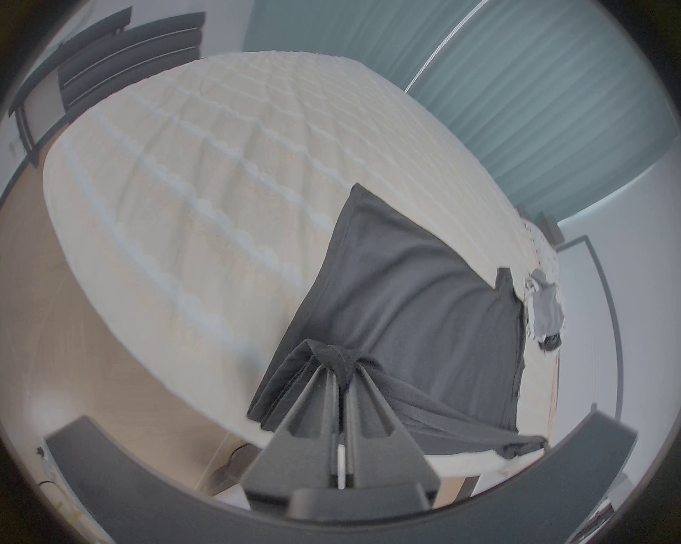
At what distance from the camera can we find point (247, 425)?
0.119 m

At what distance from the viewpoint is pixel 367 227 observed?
227mm

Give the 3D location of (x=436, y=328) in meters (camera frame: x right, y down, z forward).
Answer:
(0.132, 0.077, 0.228)

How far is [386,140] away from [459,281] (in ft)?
1.109

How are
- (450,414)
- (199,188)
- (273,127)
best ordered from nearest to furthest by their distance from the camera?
(199,188), (450,414), (273,127)

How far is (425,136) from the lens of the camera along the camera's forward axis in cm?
51.1

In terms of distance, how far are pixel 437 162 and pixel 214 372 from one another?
2.140 ft

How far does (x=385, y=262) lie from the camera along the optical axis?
0.219 m

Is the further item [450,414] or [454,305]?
[454,305]

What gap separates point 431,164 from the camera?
42.7 cm

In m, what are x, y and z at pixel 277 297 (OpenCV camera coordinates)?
(-0.056, 0.023, 0.162)

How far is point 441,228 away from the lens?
32.2 centimetres

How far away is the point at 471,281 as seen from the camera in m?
0.307

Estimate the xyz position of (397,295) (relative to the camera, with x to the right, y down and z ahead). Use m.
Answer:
(0.069, 0.027, 0.213)

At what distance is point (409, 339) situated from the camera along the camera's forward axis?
8.00 inches

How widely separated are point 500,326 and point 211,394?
51.2 centimetres

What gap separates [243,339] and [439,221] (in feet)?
1.210

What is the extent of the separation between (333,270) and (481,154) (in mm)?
1672

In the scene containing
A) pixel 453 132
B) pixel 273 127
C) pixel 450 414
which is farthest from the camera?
pixel 453 132

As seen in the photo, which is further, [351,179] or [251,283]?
[351,179]

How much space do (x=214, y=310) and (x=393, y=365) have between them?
18.4 centimetres

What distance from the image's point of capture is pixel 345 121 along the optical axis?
1.037 ft
